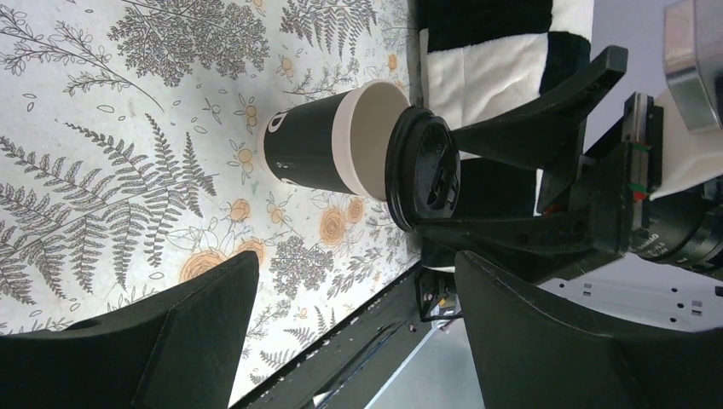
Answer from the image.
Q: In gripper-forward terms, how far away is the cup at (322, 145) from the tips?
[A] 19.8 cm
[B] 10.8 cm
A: B
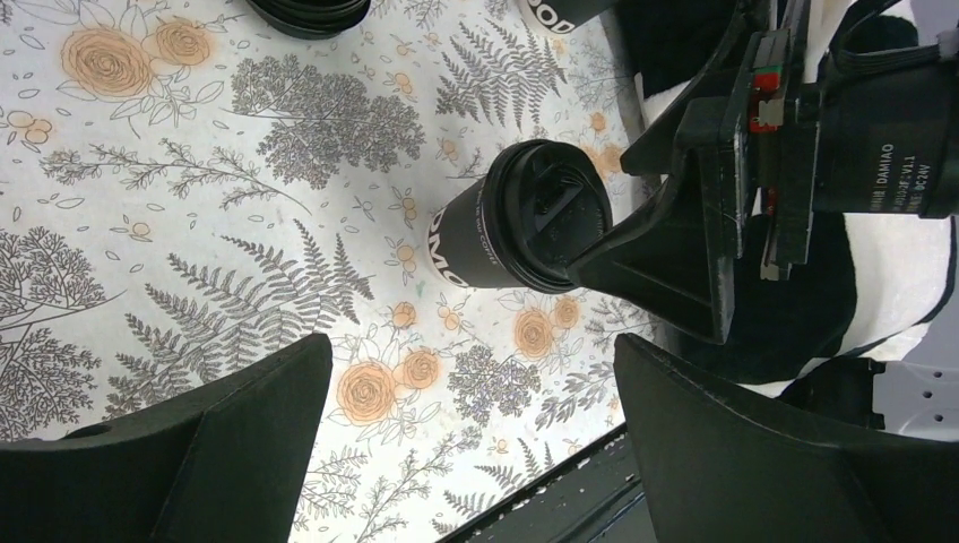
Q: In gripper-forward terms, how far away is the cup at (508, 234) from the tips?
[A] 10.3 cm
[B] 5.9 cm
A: A
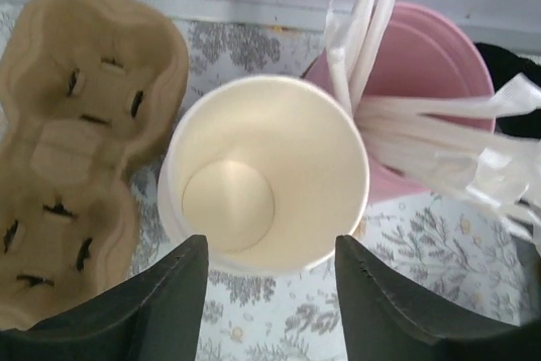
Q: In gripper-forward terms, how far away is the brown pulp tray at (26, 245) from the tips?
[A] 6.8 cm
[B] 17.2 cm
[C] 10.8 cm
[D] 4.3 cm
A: A
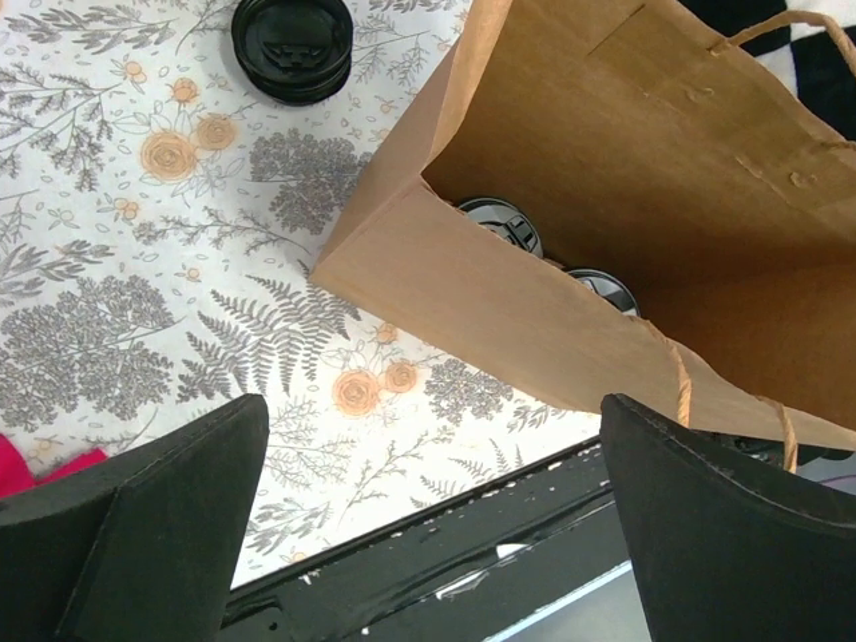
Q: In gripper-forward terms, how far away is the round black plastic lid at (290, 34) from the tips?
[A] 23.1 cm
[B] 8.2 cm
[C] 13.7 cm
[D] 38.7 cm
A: D
